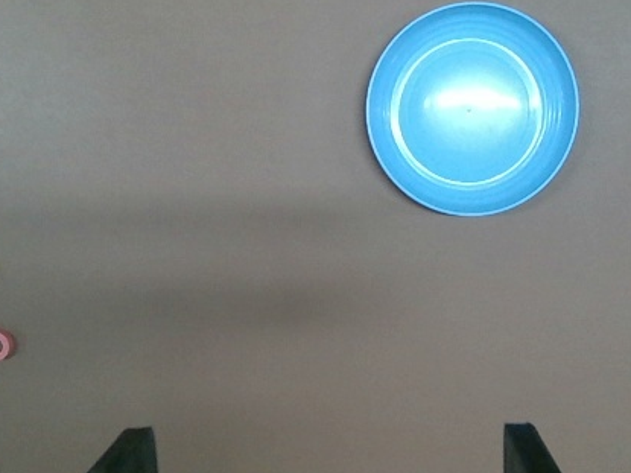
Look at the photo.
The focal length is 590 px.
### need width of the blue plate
approx. 7.7 inches

